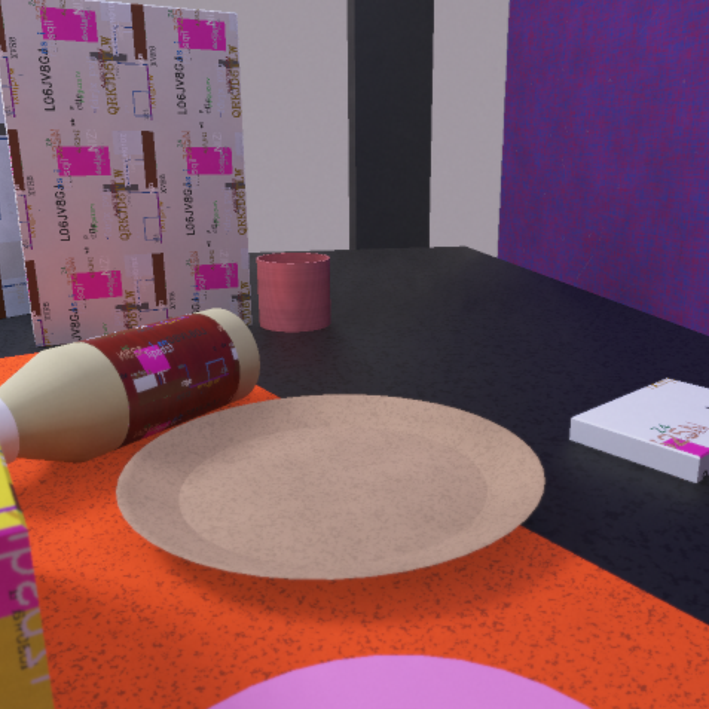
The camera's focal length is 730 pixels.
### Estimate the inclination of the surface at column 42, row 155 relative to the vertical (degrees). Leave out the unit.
0

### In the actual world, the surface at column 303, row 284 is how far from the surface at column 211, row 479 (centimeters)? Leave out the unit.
27.2

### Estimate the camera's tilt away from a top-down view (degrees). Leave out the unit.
74

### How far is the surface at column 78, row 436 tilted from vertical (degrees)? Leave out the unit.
15

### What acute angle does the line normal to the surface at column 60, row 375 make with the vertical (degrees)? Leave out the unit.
40

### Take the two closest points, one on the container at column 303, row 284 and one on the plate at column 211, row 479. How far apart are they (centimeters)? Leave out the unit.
19.1

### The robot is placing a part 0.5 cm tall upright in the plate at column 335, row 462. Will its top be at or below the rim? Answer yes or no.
Yes

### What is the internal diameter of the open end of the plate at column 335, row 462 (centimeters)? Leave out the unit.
16.4

